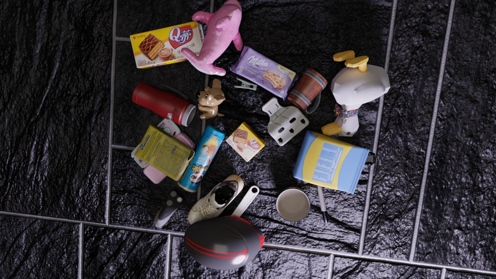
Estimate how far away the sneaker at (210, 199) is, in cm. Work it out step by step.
Edge pixels: (189, 224), (241, 178)
True span parallel to the image plane: about 23.4 cm
Span in pixels = sqrt((241 - 189)^2 + (224 - 178)^2) = 69 px
Focal length: about 360 px
Depth = focal length * true span / span in pixels = 360 * 23.4 / 69 = 122.1 cm
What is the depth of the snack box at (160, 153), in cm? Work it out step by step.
Edge pixels: (142, 139), (187, 166)
True span parallel to the image plane: about 17.6 cm
Span in pixels = sqrt((187 - 142)^2 + (166 - 139)^2) = 52 px
Depth = focal length * true span / span in pixels = 360 * 17.6 / 52 = 121.8 cm
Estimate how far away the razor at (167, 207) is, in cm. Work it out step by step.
Edge pixels: (178, 194), (157, 227)
True span parallel to the image plane: about 14.0 cm
Span in pixels = sqrt((178 - 157)^2 + (227 - 194)^2) = 39 px
Depth = focal length * true span / span in pixels = 360 * 14.0 / 39 = 129.2 cm
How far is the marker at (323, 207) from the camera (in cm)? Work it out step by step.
Edge pixels: (318, 185), (326, 223)
True span parallel to the image plane: about 13.1 cm
Span in pixels = sqrt((326 - 318)^2 + (223 - 185)^2) = 39 px
Depth = focal length * true span / span in pixels = 360 * 13.1 / 39 = 120.9 cm
